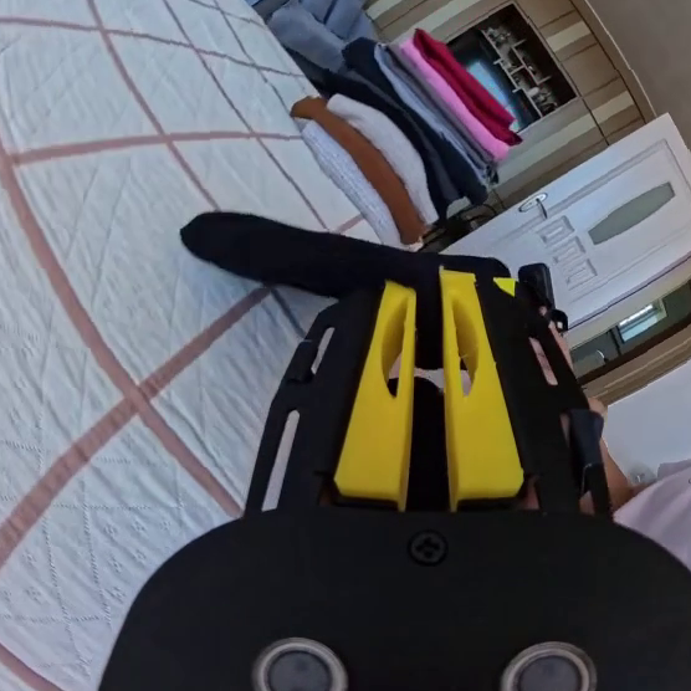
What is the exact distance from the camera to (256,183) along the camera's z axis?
0.431 meters

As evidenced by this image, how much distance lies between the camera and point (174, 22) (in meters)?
0.392

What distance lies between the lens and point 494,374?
8.1 centimetres

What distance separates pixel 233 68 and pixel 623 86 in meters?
4.318

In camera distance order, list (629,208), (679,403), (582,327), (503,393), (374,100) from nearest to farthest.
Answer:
(503,393)
(374,100)
(679,403)
(629,208)
(582,327)

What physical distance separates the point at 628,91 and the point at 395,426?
182.38 inches

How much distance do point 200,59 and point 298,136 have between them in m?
0.243

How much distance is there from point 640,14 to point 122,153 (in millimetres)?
3938

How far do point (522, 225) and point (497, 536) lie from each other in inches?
91.45

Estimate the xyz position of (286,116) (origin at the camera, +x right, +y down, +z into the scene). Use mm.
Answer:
(-135, -441, 588)

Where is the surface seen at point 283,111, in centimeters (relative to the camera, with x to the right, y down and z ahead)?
(-14.2, -45.4, 58.8)

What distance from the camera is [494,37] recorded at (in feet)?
8.429

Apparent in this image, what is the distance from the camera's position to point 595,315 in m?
2.055

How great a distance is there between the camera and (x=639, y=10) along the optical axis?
4.208ft

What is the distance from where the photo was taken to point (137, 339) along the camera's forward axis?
0.769 feet

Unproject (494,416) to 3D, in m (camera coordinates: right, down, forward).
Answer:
(0.033, 0.017, 0.073)

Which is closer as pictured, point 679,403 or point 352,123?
point 352,123

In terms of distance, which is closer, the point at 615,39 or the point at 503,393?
the point at 503,393

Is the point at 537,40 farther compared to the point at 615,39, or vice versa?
the point at 537,40

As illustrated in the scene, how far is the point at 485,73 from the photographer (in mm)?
2815

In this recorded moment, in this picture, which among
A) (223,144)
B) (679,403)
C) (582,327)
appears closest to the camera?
(223,144)

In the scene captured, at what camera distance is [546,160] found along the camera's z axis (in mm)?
3016

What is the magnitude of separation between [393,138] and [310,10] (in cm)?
265.3
